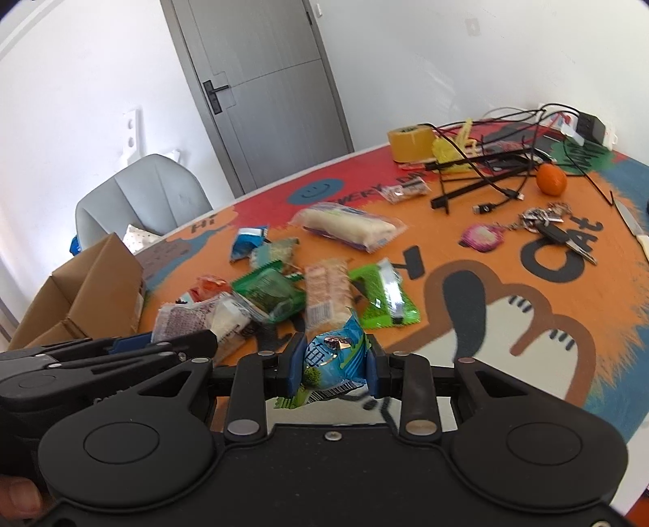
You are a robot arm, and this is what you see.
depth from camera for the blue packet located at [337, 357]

11.8 centimeters

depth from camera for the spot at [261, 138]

178.4 centimeters

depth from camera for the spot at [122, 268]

32.2 centimeters

